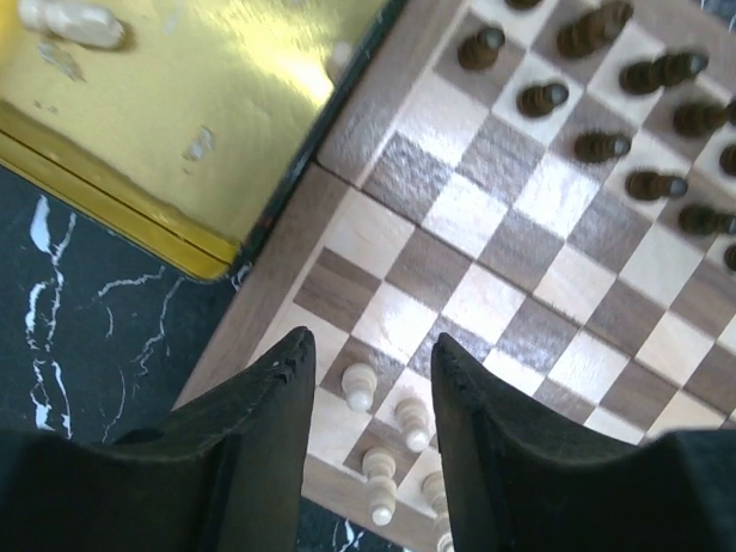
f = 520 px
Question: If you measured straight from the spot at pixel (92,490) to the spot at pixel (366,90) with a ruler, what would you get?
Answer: 0.203 meters

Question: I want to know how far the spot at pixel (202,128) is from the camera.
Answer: 0.242 meters

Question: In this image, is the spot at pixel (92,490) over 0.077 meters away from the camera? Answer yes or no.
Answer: No

